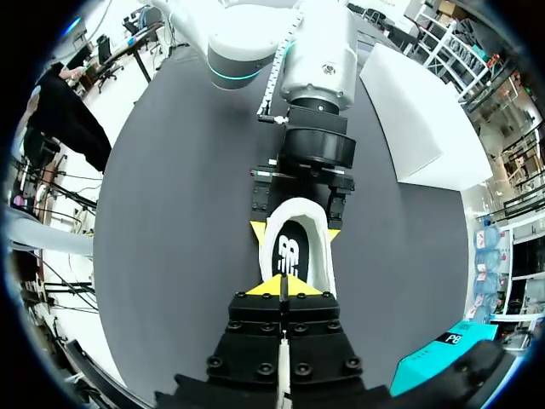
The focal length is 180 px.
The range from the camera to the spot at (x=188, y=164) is 0.285 m.
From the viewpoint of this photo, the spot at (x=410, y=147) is 0.266 m away.
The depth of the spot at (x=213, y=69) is 0.195 m.
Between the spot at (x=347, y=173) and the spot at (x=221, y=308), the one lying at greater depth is the spot at (x=347, y=173).
